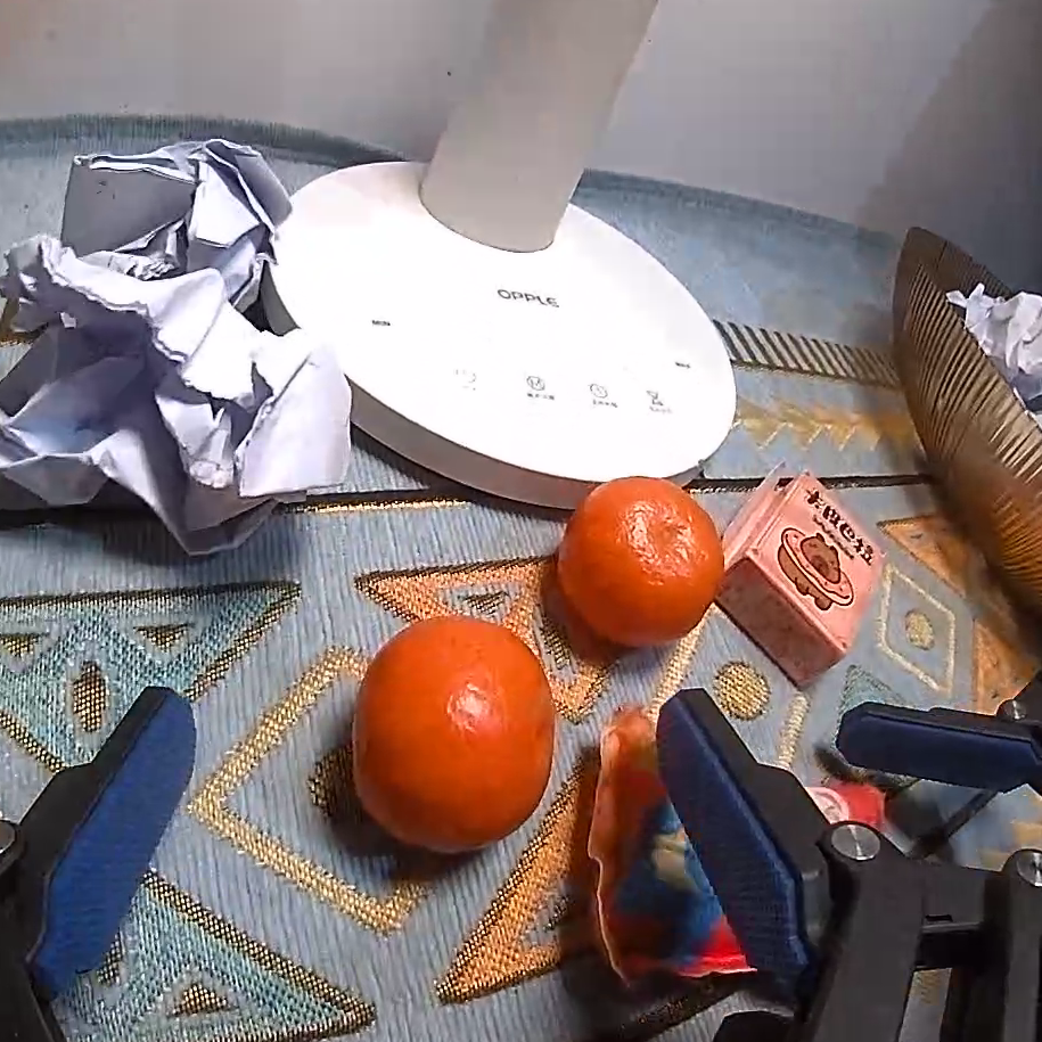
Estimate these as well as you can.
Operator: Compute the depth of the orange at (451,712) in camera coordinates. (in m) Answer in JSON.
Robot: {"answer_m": 0.10}
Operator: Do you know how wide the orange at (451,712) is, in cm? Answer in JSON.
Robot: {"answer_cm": 3}
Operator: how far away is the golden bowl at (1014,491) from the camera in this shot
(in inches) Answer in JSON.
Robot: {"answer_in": 7}
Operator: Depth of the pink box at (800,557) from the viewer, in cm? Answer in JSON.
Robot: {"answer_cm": 17}
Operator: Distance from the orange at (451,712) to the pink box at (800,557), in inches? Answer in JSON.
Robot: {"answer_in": 5}
